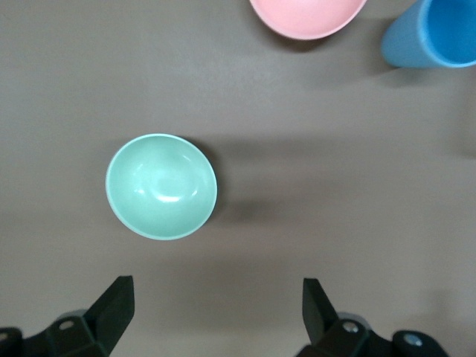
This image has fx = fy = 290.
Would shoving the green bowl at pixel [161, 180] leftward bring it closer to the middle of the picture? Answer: no
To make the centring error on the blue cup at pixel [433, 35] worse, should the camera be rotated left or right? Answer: left
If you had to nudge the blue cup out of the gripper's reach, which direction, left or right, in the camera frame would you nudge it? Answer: right
